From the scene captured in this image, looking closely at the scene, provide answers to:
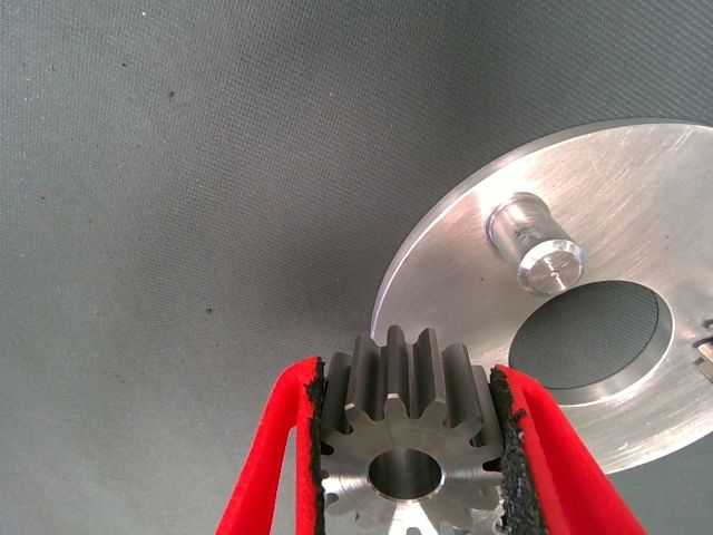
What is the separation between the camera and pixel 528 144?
0.346 feet

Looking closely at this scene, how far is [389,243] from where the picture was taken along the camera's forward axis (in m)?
0.12

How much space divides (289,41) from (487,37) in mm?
43

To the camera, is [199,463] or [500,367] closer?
[500,367]

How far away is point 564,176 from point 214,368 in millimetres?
119

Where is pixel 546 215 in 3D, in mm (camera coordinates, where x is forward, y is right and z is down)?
(100, 42, -13)

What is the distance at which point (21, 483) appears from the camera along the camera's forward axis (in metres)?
0.17

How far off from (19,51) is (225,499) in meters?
0.17

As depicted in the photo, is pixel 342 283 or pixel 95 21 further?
pixel 342 283

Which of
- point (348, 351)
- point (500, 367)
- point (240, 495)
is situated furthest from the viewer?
point (348, 351)

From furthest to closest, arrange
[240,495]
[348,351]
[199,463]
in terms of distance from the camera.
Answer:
[199,463] → [348,351] → [240,495]

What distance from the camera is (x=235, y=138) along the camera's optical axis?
0.342 ft

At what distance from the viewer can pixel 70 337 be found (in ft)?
0.44

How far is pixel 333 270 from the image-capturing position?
4.88 inches

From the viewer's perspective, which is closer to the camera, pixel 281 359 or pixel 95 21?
pixel 95 21

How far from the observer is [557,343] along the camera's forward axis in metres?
0.14

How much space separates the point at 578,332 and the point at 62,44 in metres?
0.16

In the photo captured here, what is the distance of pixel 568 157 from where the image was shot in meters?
0.10

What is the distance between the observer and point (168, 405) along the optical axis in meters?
0.15

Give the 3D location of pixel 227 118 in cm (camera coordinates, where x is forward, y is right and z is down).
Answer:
(10.1, -3.2, -3.6)

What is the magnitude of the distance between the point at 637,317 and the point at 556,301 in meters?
0.03

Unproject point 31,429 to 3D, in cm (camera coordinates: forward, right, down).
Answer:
(15.6, -12.1, 5.7)

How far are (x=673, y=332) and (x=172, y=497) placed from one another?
0.642 ft
